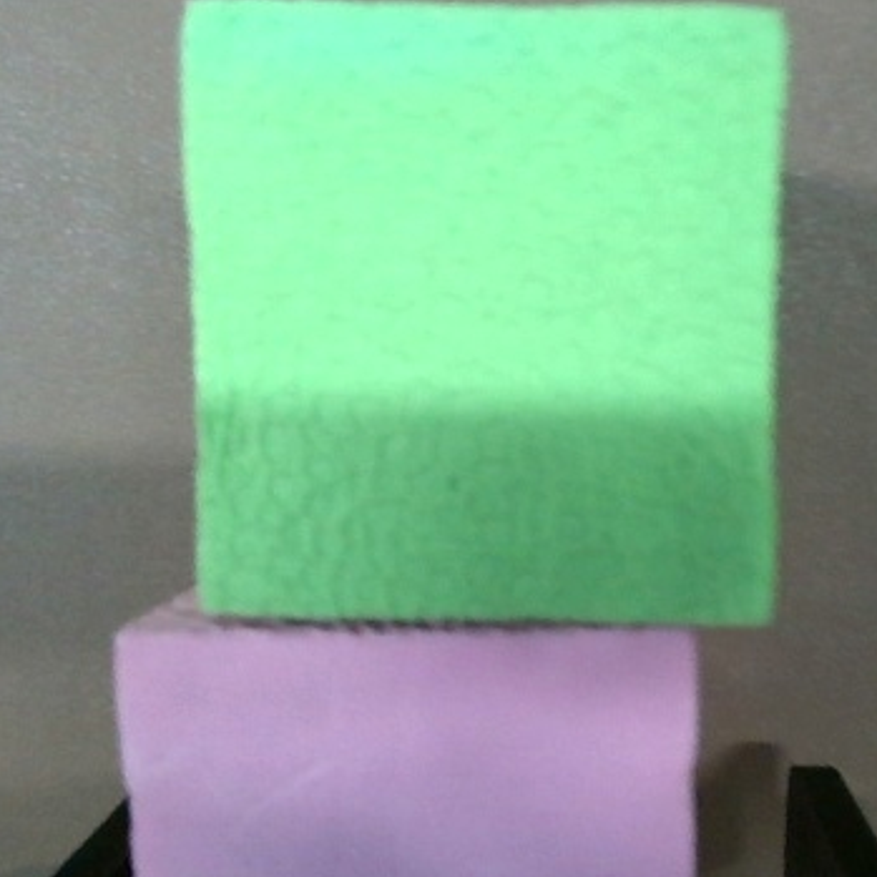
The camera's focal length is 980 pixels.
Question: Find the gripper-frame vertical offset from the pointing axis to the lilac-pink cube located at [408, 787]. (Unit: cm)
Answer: up: 3.4 cm

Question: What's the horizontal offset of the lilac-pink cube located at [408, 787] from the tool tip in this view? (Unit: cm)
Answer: left: 0.5 cm

